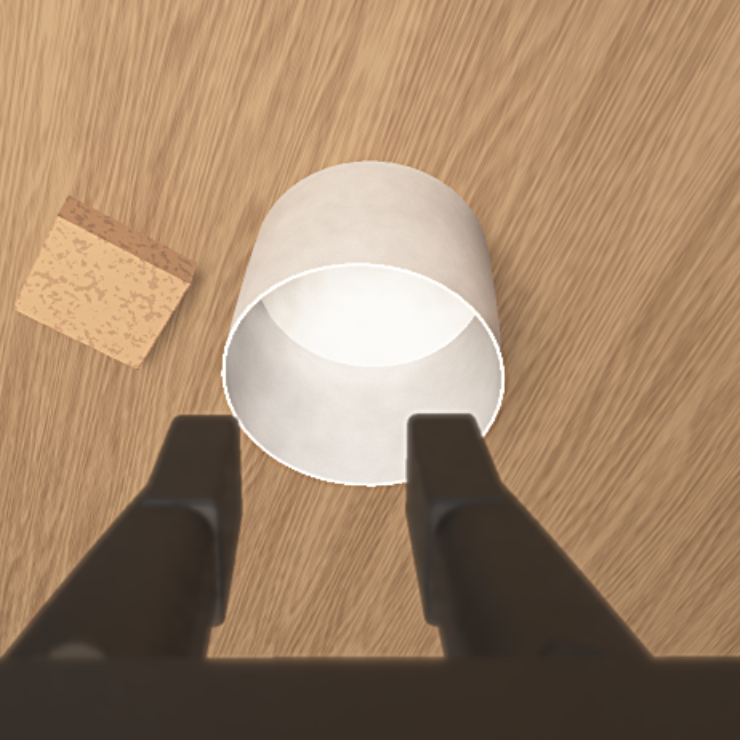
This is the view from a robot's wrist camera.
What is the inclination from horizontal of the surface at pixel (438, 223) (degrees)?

approximately 89 deg

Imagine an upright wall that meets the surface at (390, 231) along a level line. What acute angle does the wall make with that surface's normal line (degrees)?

approximately 89 deg

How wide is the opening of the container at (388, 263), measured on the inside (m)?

approximately 0.113 m

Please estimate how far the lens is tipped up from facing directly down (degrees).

approximately 38 deg

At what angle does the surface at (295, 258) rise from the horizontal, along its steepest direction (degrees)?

approximately 90 deg

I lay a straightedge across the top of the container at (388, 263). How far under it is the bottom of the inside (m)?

approximately 0.083 m

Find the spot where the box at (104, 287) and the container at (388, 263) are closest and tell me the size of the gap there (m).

approximately 0.027 m

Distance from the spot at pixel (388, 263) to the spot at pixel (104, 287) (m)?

approximately 0.161 m

